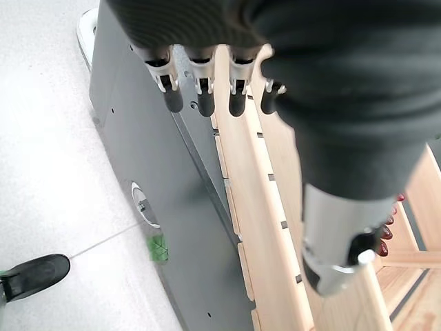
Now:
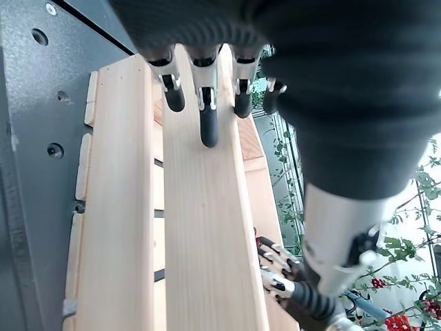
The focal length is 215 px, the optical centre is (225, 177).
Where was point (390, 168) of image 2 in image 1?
on the gripper
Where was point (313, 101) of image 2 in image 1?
on the gripper
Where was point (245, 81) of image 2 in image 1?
on the gripper
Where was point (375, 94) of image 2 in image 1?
on the gripper
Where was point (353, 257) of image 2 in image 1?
on the gripper
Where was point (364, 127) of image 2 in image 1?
on the gripper
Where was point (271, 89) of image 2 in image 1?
on the gripper
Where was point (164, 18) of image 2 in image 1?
on the gripper
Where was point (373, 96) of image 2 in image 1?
on the gripper
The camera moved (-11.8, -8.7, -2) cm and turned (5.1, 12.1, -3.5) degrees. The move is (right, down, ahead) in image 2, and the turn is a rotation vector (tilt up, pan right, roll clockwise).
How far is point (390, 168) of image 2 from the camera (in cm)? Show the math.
In image 1: it moves with the camera, so can't triangulate
Estimated depth ≈ 5.6 cm
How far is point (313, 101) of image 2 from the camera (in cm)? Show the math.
In image 1: it moves with the camera, so can't triangulate
Estimated depth ≈ 5.6 cm
